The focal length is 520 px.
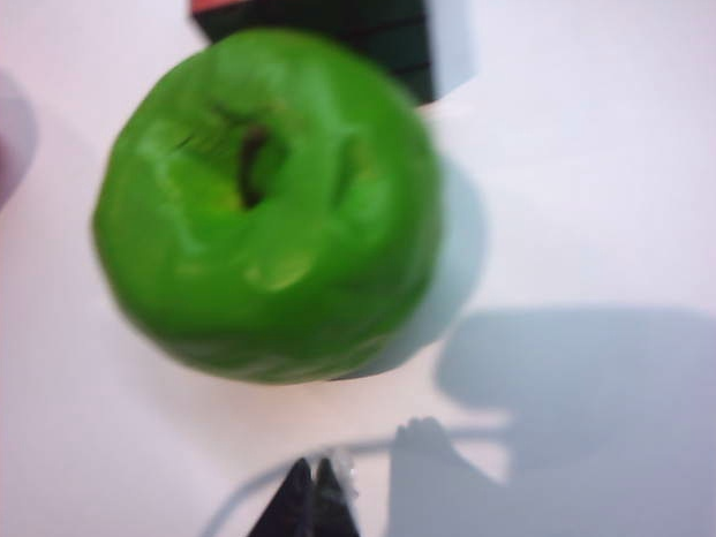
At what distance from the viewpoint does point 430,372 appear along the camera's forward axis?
0.151 m

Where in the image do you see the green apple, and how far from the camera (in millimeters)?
(268, 202), 99 millimeters

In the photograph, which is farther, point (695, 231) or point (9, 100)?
point (9, 100)

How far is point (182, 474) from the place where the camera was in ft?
0.529

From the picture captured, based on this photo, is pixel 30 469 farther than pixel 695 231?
Yes

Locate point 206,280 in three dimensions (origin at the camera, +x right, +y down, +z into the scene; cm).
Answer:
(-2.8, 0.2, 9.7)

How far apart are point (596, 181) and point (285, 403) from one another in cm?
11.3

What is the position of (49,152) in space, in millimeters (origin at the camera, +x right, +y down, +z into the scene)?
(-117, -44, 202)

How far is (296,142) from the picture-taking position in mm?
97

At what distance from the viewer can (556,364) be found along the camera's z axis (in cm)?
14.4

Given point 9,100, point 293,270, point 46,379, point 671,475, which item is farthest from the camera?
point 9,100

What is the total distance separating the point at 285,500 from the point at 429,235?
0.056 metres

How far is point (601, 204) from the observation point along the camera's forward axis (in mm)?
150

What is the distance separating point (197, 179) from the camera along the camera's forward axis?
10.7 centimetres

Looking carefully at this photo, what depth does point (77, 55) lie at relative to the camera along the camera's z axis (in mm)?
209

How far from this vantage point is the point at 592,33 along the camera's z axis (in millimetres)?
161

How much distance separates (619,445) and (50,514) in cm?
17.2

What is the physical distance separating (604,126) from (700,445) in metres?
0.091
